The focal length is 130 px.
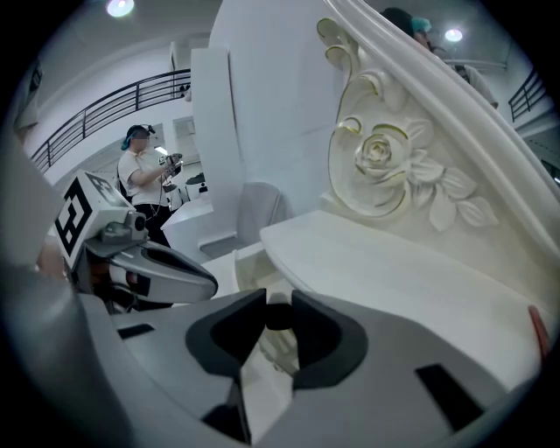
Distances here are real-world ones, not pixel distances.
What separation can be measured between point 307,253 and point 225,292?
0.551 feet

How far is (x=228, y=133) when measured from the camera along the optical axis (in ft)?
2.23

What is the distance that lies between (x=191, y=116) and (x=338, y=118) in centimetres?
363.4

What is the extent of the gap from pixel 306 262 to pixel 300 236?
5.3 cm

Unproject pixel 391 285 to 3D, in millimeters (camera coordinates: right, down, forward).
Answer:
(88, 49, 82)

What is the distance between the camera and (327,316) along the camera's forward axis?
0.200 ft

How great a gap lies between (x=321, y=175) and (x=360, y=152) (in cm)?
14.1

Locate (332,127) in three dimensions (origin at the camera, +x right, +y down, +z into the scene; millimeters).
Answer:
(93, -181, 203)

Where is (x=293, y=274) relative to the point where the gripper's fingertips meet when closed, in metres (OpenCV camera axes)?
(0.017, -0.009, 0.006)

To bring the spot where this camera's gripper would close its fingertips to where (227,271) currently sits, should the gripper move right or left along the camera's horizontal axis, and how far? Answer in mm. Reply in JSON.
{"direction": "left", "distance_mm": 106}

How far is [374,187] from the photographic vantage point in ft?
0.46

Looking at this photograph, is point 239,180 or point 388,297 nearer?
point 388,297

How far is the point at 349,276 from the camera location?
102 mm

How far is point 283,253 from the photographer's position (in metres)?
0.14

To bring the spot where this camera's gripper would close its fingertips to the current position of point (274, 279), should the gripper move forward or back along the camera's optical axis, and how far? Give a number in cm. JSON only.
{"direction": "forward", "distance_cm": 10.3}

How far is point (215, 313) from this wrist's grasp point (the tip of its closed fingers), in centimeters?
5.5

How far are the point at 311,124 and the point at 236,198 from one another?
684 mm

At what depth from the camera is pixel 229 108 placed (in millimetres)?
625

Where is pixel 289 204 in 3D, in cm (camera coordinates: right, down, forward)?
(2.3, -6.5, 41.9)

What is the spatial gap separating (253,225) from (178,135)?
356.2 centimetres

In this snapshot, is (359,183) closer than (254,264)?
Yes

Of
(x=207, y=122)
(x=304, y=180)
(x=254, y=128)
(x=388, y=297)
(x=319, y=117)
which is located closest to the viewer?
(x=388, y=297)

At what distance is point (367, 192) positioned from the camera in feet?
0.51

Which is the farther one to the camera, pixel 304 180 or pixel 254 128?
pixel 254 128

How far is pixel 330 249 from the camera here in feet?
0.46

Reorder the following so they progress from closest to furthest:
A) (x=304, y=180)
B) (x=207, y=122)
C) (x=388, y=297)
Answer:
1. (x=388, y=297)
2. (x=304, y=180)
3. (x=207, y=122)

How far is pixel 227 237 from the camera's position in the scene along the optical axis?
32.94 inches
